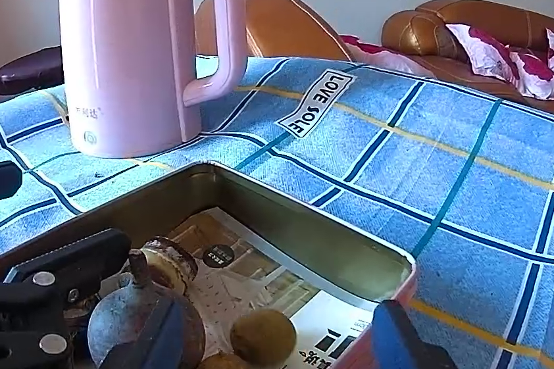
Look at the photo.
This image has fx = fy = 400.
**Judging by the image, how wide do you think the brown kiwi-like fruit at pixel (262, 335) is in m?**
0.029

**Tell me the distance from the viewpoint to the brown kiwi-like fruit at pixel (262, 335). [m]**
0.171

